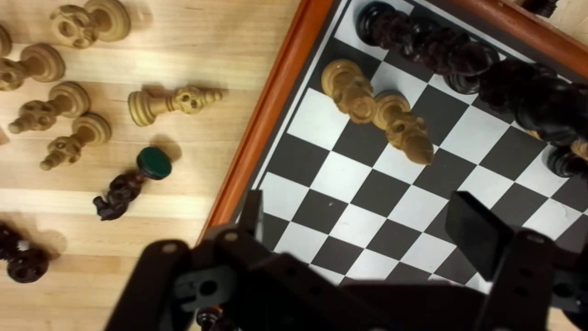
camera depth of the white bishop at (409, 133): 19.8 cm
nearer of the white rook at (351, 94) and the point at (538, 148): the white rook at (351, 94)
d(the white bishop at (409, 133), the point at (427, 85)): 7.1 cm
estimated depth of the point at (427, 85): 24.9 cm
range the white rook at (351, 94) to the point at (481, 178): 17.0 cm
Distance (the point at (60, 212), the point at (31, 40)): 15.6 cm
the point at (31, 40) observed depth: 24.8 cm
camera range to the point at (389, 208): 29.7 cm
